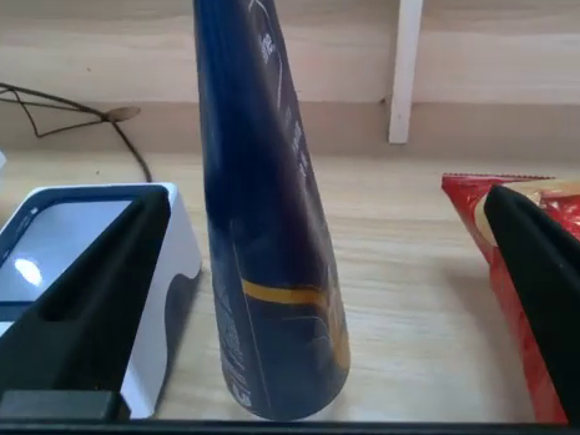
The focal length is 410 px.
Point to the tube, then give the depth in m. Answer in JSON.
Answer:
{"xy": [271, 242], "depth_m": 0.103}

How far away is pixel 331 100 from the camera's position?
49.8 centimetres

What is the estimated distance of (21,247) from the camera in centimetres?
22.0

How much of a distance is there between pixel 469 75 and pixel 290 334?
41.1cm

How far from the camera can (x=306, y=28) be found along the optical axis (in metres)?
0.45

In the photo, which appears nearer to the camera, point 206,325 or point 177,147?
point 206,325

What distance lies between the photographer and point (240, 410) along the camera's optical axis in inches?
8.09

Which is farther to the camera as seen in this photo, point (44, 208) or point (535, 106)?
point (535, 106)

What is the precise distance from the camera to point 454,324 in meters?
0.23

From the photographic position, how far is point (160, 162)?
419mm

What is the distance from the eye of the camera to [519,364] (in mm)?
209

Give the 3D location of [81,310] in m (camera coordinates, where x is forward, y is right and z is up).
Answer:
(0.081, -0.041, -0.018)

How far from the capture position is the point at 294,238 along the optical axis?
0.10m

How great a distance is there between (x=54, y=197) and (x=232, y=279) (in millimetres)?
185

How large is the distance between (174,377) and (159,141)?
30.2 cm

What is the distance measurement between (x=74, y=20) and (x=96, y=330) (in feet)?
1.76

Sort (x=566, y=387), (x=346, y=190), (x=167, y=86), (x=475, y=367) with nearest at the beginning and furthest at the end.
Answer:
(x=566, y=387) < (x=475, y=367) < (x=346, y=190) < (x=167, y=86)

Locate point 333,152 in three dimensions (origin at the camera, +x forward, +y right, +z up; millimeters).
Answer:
(402, 43, 63)
